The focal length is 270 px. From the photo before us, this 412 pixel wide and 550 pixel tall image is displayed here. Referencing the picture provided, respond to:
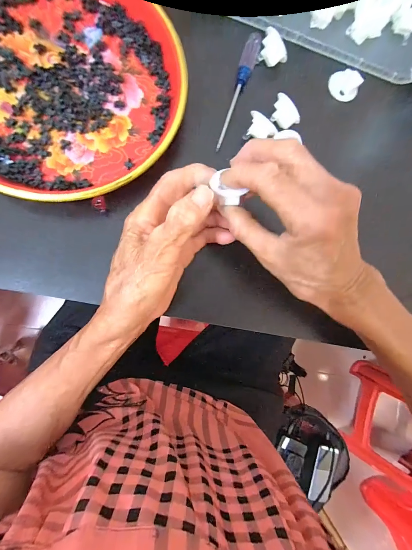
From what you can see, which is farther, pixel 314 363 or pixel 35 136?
pixel 314 363

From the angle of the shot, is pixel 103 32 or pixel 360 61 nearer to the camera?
pixel 103 32

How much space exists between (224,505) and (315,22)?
0.45 m

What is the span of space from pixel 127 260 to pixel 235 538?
0.21 metres

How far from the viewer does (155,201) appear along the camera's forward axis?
0.655 feet

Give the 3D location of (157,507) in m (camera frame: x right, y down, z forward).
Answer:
(-0.032, 0.156, 0.178)

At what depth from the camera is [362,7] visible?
0.28 meters

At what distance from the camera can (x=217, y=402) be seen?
38.2 cm

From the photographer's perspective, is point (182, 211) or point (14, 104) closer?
point (182, 211)

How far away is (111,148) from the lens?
250mm

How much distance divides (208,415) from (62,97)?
1.250ft

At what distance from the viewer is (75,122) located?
243 millimetres

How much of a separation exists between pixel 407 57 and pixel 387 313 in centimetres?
29.2

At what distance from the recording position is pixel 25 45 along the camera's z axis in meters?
0.24

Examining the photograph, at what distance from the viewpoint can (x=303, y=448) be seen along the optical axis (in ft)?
2.13

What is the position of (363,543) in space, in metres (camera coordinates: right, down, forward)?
(0.746, 1.275, 1.261)

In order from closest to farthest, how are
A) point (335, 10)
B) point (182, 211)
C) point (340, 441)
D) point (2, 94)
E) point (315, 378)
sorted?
point (182, 211)
point (2, 94)
point (335, 10)
point (340, 441)
point (315, 378)

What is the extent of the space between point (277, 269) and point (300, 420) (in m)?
0.63

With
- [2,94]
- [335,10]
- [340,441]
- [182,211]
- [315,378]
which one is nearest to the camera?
[182,211]

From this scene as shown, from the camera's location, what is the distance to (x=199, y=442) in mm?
278

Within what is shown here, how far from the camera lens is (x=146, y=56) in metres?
0.26

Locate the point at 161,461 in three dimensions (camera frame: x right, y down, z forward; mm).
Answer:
(-37, 153, 218)

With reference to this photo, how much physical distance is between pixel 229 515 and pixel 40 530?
0.13 metres
